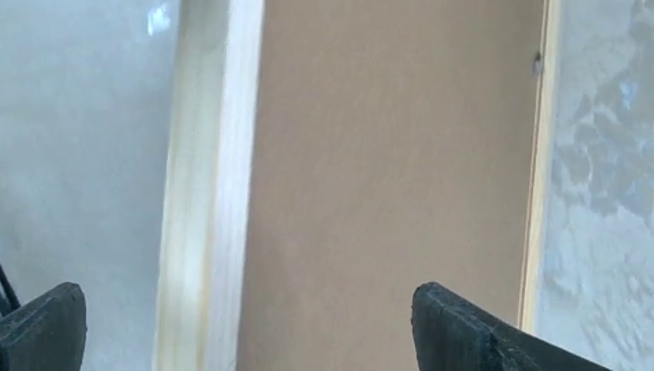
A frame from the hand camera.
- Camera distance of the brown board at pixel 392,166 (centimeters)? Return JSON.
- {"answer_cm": 26.5}
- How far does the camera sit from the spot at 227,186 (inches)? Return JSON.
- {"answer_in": 6.3}
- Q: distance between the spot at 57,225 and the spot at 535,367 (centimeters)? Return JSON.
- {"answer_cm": 38.9}
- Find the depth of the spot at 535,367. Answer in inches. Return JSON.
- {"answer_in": 3.6}
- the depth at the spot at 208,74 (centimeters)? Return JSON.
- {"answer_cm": 16.5}
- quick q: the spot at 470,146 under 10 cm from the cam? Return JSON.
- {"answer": false}
